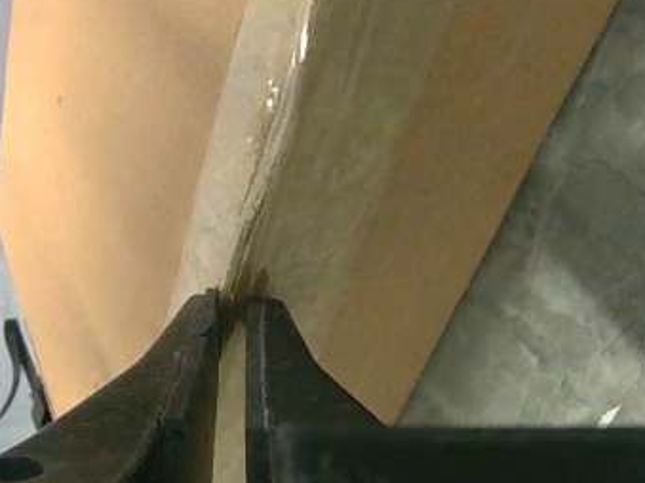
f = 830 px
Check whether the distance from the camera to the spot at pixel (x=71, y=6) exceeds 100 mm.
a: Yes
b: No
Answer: a
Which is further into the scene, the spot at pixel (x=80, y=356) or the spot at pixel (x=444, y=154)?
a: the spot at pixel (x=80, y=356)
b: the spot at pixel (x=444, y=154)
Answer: a
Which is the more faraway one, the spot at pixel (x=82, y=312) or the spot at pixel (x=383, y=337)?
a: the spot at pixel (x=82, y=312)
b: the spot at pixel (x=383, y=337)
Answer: a
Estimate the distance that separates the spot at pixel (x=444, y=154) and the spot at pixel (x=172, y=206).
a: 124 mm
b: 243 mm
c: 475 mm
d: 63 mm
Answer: d
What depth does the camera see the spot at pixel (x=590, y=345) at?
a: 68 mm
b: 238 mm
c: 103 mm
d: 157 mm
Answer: d
